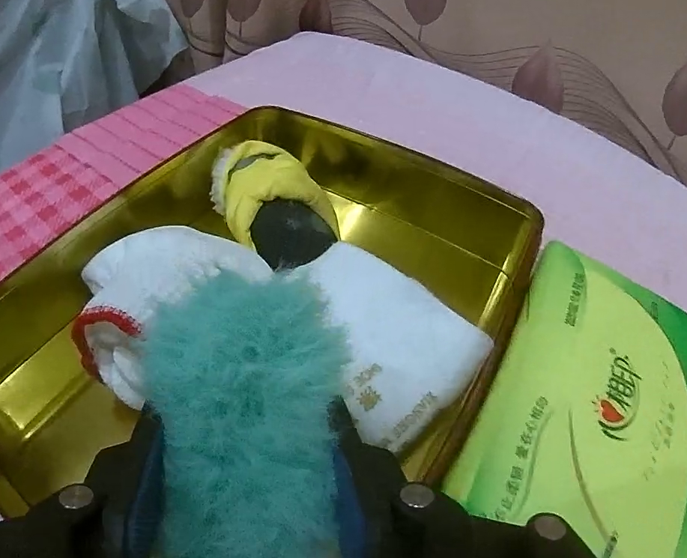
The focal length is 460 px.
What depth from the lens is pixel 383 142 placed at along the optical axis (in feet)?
0.787

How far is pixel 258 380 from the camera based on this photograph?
4.25 inches

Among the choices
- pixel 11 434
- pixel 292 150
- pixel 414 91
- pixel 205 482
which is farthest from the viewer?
pixel 414 91

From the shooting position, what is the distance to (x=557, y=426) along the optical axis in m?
0.117

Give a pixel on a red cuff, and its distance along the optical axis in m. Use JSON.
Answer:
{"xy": [112, 319], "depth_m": 0.144}

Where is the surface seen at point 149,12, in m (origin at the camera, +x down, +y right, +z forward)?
(-0.462, -0.305, 0.641)

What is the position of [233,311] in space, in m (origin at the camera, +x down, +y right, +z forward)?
(0.009, -0.029, 0.118)

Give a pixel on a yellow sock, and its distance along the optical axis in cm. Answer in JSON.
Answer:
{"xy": [267, 180], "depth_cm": 22.9}

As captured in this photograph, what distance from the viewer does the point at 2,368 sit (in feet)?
0.533

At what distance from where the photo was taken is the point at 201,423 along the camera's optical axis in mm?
100

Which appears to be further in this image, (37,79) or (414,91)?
(37,79)

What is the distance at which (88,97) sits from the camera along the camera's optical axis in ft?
2.066

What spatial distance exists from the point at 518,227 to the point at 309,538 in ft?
0.589

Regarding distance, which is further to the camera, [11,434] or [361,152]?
[361,152]

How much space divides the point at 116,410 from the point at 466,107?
36.8cm

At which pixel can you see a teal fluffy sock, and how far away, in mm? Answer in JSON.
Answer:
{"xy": [245, 382], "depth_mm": 107}

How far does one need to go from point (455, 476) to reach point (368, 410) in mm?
50

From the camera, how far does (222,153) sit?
243 mm

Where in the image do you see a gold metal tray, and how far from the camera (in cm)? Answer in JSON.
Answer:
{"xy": [20, 382], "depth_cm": 16.9}

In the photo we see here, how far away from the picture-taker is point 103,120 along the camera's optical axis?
0.336 metres

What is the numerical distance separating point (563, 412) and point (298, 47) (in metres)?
0.466

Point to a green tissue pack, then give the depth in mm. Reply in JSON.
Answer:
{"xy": [612, 397], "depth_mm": 123}

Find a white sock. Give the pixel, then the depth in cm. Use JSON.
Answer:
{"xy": [395, 337], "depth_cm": 17.5}
